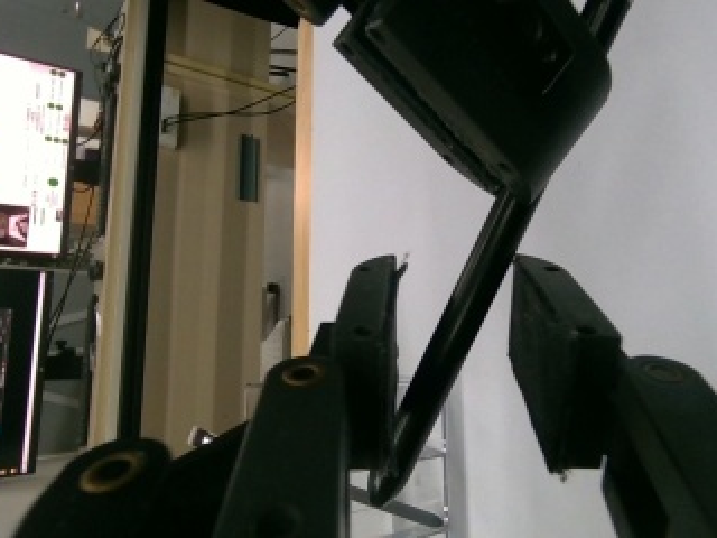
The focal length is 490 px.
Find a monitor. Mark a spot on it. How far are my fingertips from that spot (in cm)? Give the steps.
Where the fingertips would meet: at (451, 296), depth ≈ 11.2 cm
Monitor: at (5, 97), depth ≈ 147.9 cm
Ahead = object depth − fingertip depth = 147.9 − 11.2 = 136.7 cm
Right of the fingertips ≈ -123.8 cm
Down from the fingertips ≈ -53.0 cm
Straight-line distance = √(ahead² + right² + down²) = √(136.7² + (-123.8)² + (-53.0)²) = 191.9 cm
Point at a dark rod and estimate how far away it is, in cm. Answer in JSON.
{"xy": [509, 218], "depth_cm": 7.4}
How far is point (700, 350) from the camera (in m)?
0.173
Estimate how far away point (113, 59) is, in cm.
145.7
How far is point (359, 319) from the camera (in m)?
0.082
